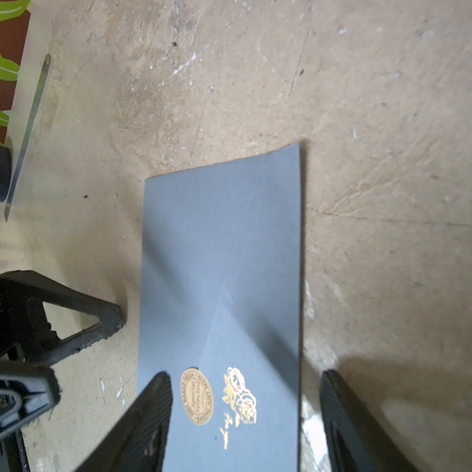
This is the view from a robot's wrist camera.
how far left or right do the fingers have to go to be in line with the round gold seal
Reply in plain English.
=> About 2.5 centimetres left.
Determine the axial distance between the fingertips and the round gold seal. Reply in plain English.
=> 2.5 centimetres ahead.
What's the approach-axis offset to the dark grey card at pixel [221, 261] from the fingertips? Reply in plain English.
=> Around 5.0 centimetres to go.
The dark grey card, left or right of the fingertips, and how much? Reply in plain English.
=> About 1.3 centimetres left.
